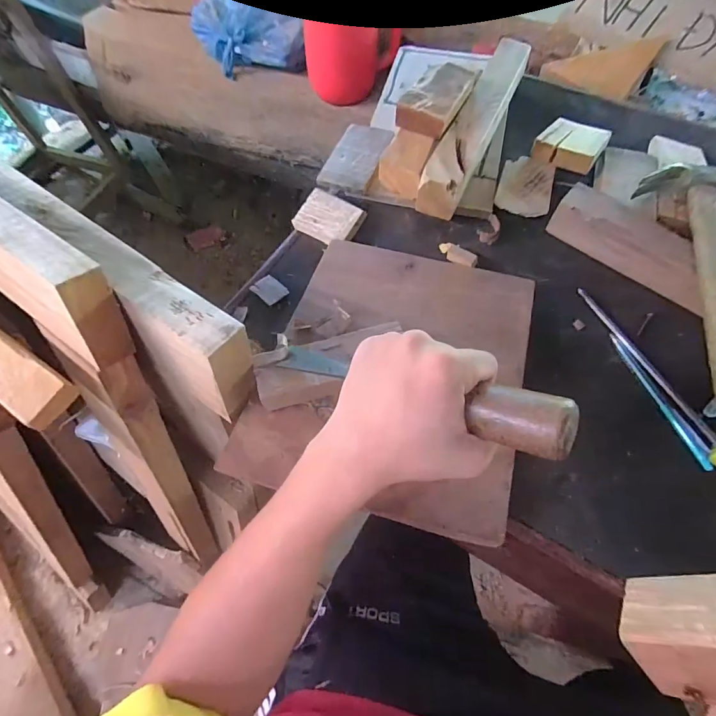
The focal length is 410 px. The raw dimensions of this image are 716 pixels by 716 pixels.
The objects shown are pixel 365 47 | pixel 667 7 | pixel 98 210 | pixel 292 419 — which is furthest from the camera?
pixel 98 210

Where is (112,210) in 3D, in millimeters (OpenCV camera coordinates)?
(-880, -531, 1480)

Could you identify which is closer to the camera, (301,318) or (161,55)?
(301,318)

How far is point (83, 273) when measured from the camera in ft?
0.952

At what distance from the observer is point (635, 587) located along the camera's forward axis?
0.863 feet

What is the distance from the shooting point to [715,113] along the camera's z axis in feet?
1.986

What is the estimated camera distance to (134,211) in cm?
145.0

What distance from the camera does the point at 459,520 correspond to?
0.317 metres

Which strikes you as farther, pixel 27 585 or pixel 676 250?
pixel 27 585

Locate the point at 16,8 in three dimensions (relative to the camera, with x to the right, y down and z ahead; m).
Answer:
(-0.891, -0.911, 1.074)

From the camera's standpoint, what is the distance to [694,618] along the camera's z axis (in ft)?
0.749

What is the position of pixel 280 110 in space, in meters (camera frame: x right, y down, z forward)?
(-0.171, -0.545, 0.910)

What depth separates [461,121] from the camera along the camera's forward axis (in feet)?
1.549

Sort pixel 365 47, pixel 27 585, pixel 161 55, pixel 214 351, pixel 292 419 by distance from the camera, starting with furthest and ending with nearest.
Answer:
1. pixel 161 55
2. pixel 27 585
3. pixel 365 47
4. pixel 292 419
5. pixel 214 351

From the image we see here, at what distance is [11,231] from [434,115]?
0.407 m

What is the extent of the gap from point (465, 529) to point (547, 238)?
325mm

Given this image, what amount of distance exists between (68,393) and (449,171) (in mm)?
419

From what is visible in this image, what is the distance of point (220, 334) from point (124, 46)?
1138mm

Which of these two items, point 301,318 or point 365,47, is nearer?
point 301,318

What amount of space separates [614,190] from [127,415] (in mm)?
563

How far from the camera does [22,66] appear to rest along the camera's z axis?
1.264m

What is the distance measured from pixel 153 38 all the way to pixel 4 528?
4.005 ft

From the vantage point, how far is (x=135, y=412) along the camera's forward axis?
405mm
